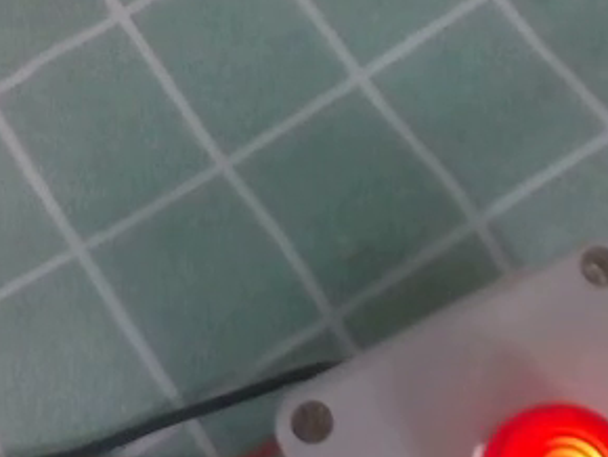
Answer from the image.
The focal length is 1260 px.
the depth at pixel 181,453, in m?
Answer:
Approximately 0.286 meters
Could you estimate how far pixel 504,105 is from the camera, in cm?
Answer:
Approximately 30.9 centimeters
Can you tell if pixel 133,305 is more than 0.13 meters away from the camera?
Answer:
Yes
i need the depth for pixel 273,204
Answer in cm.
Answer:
Approximately 30.4 centimeters
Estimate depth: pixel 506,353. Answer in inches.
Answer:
Approximately 8.9 inches
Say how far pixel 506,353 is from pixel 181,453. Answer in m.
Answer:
Approximately 0.092 meters
